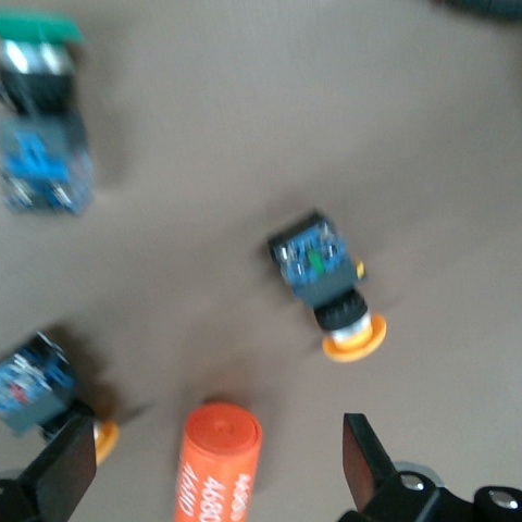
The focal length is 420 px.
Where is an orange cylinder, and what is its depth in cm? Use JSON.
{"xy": [221, 440], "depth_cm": 24.2}
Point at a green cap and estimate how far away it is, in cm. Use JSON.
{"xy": [28, 26], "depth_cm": 16.3}
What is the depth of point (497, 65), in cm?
22.2
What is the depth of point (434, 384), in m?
0.29
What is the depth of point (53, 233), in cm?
22.4
